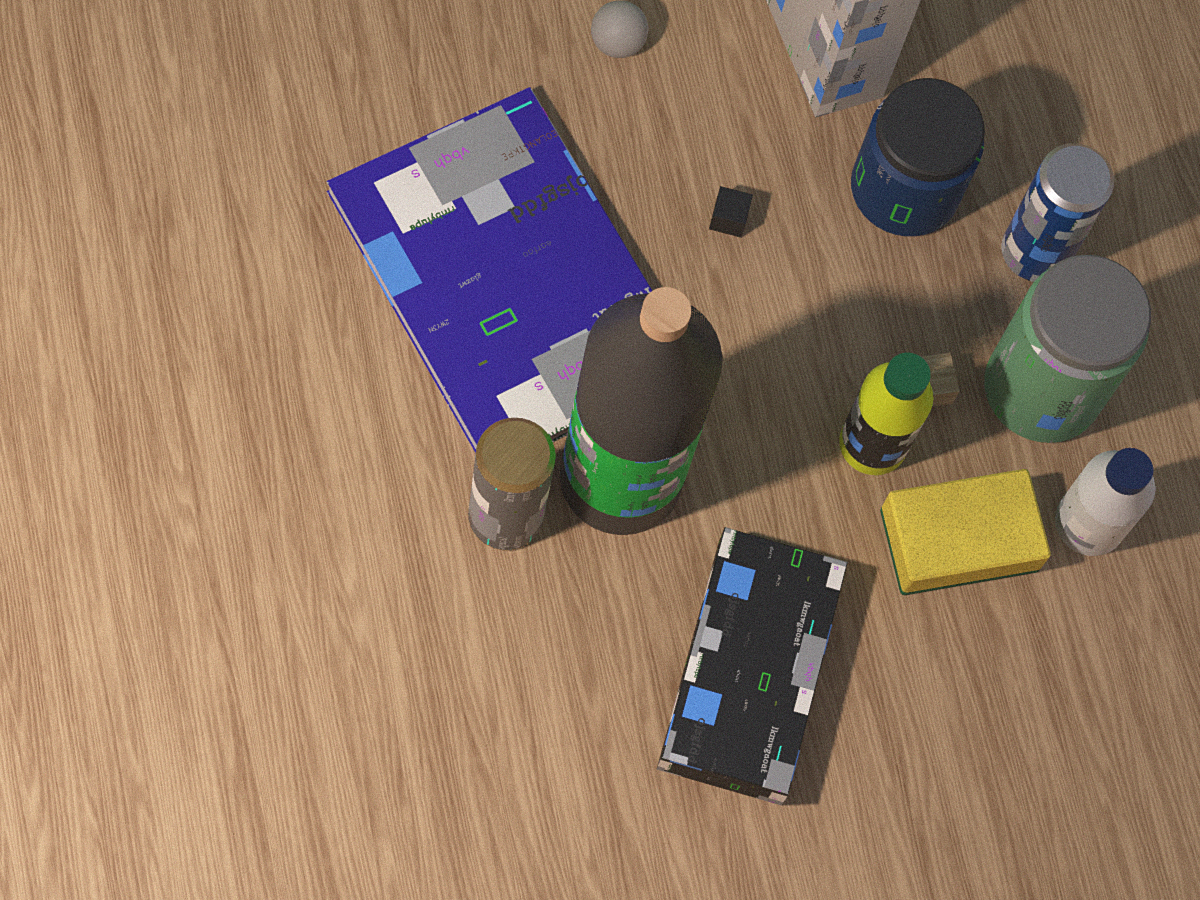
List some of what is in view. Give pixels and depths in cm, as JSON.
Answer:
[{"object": "ball", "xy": [619, 29], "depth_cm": 212.5}]

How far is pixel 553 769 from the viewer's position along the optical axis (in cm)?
197.4

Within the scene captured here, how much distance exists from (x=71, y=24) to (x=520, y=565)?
53.2 cm

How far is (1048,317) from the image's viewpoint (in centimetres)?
195.2

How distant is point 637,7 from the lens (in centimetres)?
214.0

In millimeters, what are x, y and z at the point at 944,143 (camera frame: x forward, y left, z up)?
(2041, -244, 217)

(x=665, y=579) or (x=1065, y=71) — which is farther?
(x=1065, y=71)

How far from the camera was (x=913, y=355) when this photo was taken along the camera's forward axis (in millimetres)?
1950

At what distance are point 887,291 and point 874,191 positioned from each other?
3.05 inches

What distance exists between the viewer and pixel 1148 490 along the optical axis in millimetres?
1980

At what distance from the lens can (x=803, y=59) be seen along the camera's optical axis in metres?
2.143

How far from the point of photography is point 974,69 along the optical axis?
218.4cm

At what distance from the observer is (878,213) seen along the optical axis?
2108 mm

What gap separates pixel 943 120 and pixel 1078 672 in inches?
15.85

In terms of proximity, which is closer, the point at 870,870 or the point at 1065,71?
the point at 870,870

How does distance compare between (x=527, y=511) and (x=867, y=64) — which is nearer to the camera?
(x=527, y=511)

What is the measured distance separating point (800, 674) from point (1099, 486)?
0.796ft

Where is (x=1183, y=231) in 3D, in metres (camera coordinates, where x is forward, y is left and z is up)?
(2.153, -0.437, 0.163)
